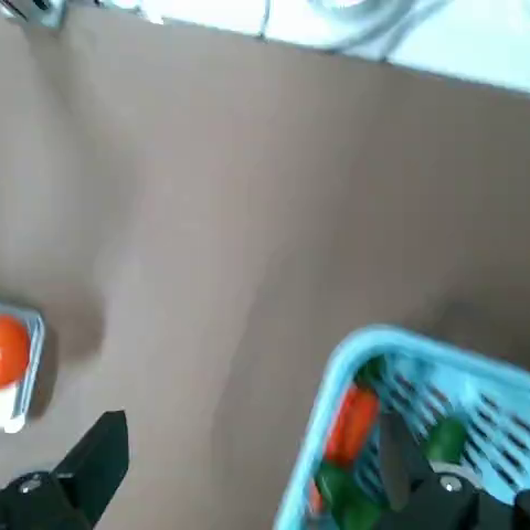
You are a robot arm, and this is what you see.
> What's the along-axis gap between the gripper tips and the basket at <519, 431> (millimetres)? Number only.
220
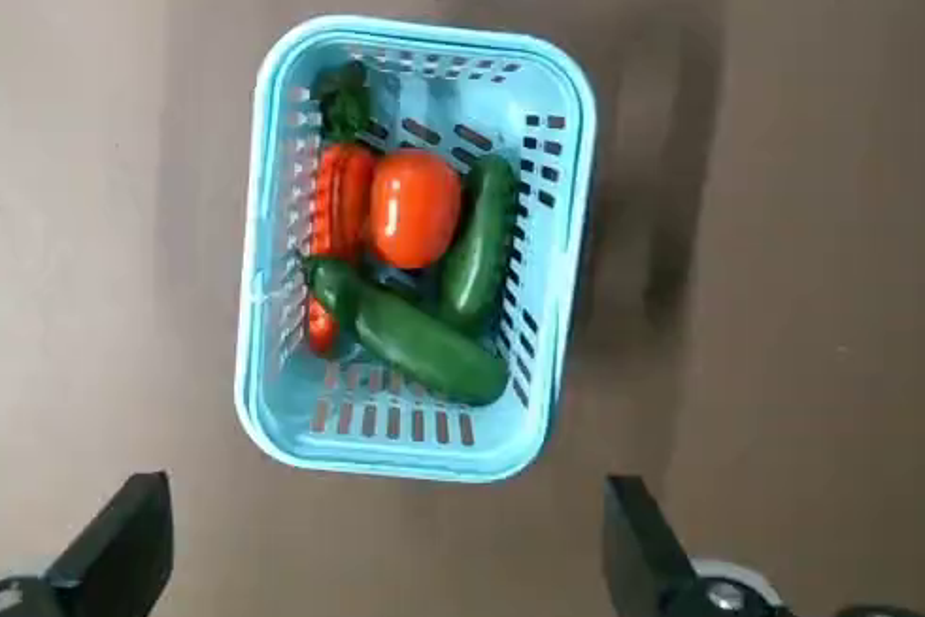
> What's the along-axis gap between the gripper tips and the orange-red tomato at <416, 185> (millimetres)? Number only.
363
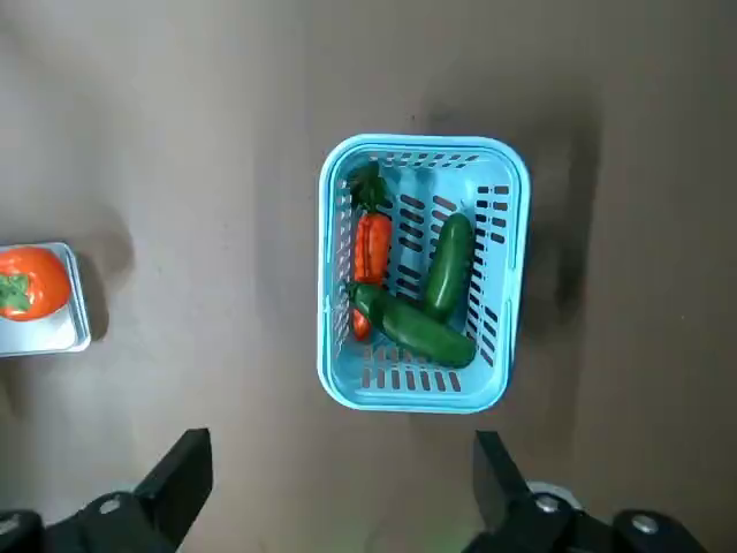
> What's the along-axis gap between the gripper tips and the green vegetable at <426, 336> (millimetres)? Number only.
364
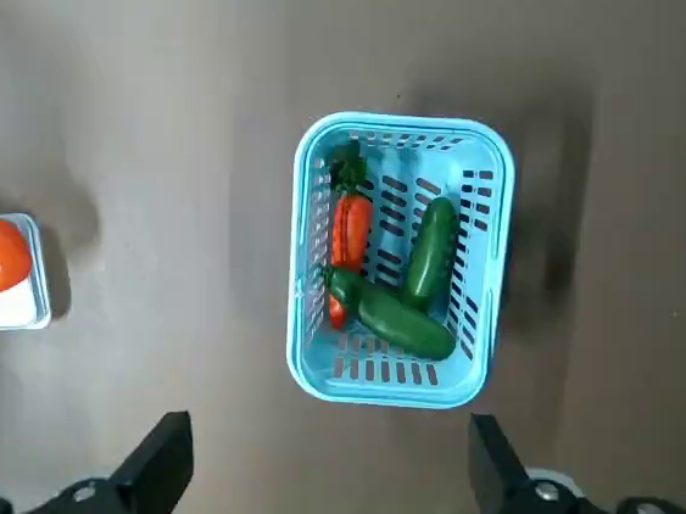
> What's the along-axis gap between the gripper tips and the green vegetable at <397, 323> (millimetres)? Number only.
365
